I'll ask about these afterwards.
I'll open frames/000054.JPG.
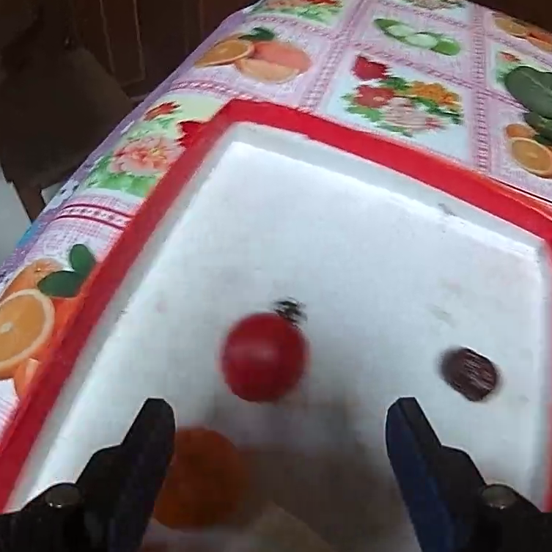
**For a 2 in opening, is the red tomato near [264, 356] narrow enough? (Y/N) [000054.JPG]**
Y

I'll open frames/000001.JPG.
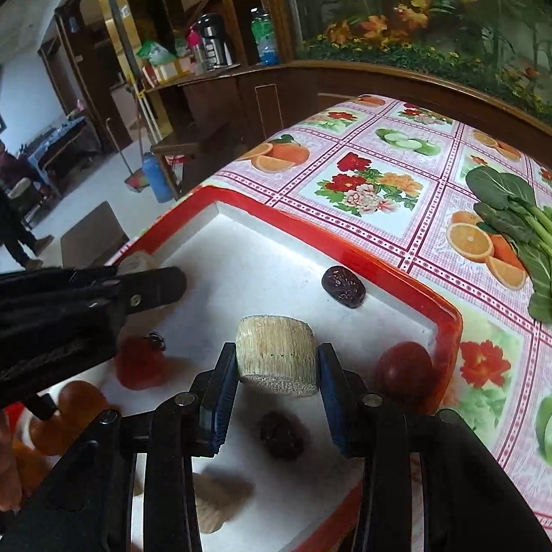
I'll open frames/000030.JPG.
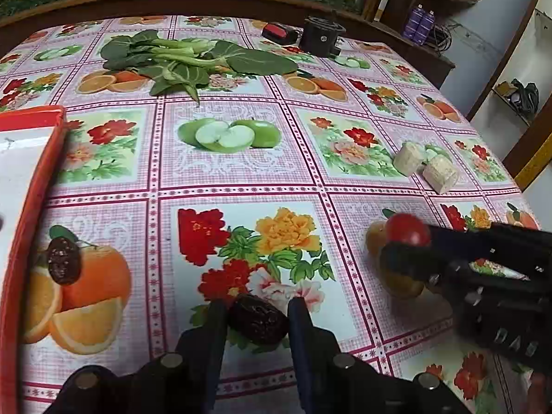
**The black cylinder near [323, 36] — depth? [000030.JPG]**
14.6 in

